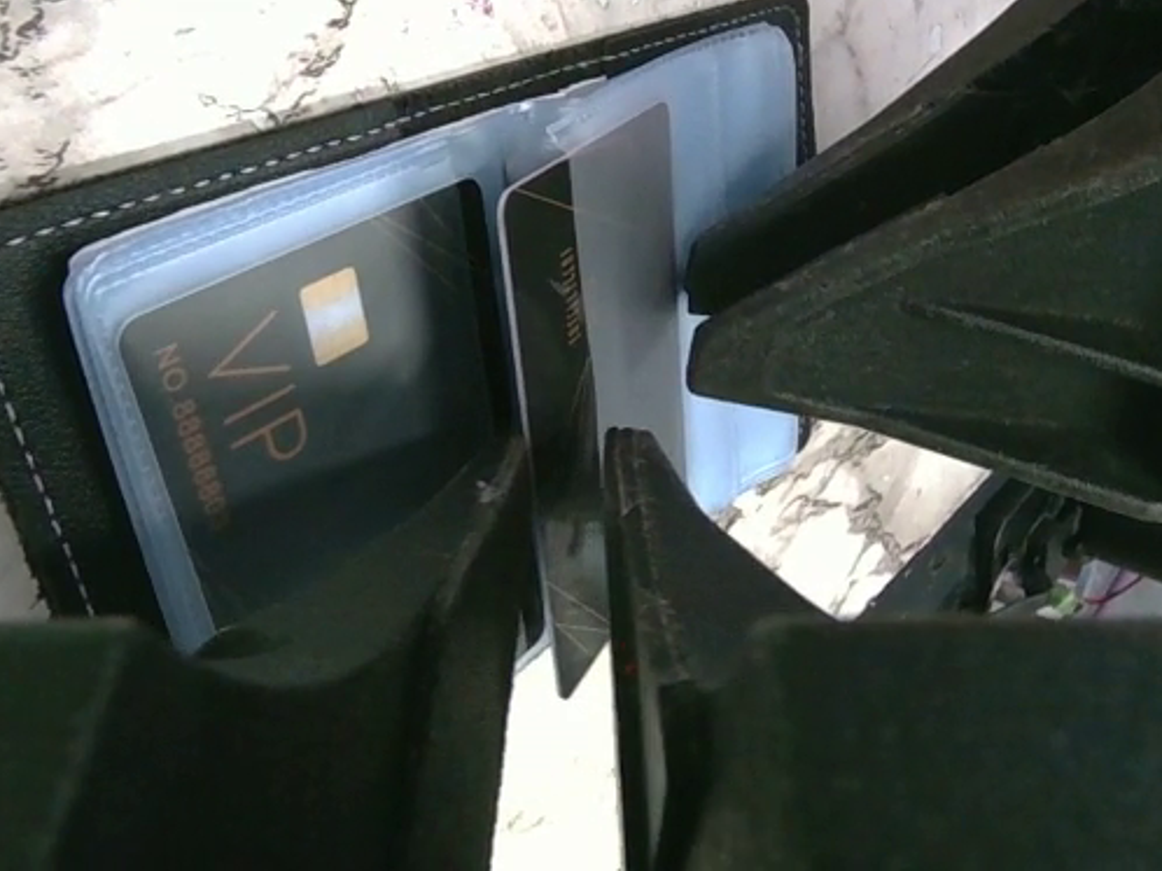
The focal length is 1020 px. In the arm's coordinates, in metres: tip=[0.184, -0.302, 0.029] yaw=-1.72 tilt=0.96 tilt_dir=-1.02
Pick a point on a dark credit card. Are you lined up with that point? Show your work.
Dark credit card: pixel (313, 370)
Going straight down, the gripper lands at: (471, 410)
Gap right in the image ≈ -0.033 m
Gap up in the image ≈ 0.018 m
Image right, in the arm's axes = (cos(yaw), sin(yaw)) = (cos(-1.72), sin(-1.72)) = (-0.149, -0.989)
Image up, in the arm's axes = (-sin(yaw), cos(yaw)) = (0.989, -0.149)
Move = gap right · image right + gap up · image up = -0.033 · (-0.149, -0.989) + 0.018 · (0.989, -0.149) = (0.023, 0.030) m
Target = tip + move = (0.184, -0.302) + (0.023, 0.030) = (0.207, -0.272) m
Distance to move = √(0.023² + 0.030²) = 0.038 m
Lined up (within 0.02 m)? 0.038 ≥ 0.02, so no
